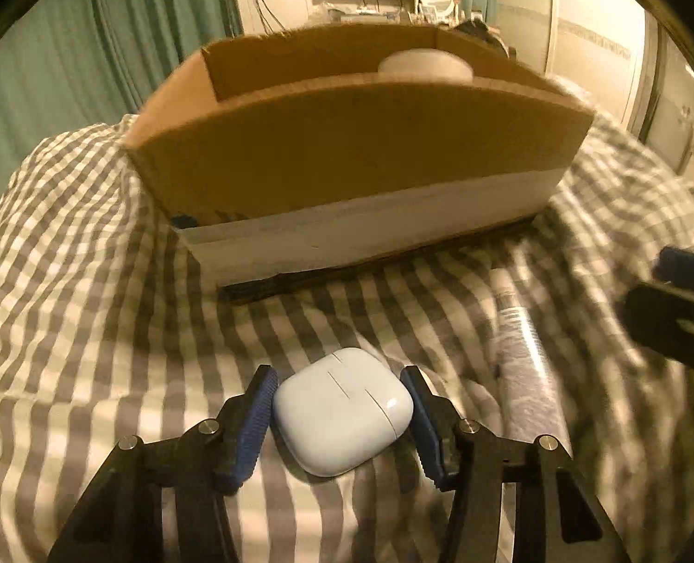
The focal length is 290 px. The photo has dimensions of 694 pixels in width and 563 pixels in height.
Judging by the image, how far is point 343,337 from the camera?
0.434 ft

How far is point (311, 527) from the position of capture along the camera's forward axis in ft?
0.232

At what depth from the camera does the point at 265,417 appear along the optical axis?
0.298 ft

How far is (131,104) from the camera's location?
1238 millimetres

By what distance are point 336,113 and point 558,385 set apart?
0.504ft

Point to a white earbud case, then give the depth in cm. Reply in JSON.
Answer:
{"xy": [344, 411], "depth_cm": 8.9}

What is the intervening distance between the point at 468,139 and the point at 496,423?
0.121 m

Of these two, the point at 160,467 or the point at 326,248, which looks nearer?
the point at 160,467

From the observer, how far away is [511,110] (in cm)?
8.4

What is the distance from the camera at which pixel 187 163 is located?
0.071m

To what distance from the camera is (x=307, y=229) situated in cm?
11.0

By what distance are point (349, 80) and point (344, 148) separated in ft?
0.076

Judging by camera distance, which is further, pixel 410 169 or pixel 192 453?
pixel 410 169

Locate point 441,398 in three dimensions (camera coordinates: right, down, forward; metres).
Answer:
(0.034, 0.041, 0.091)

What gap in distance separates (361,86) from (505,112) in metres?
0.061

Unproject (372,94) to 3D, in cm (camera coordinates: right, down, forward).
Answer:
(0.8, -5.6, 7.2)

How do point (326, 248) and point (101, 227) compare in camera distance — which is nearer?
point (326, 248)

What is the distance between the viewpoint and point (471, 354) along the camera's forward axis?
129 mm
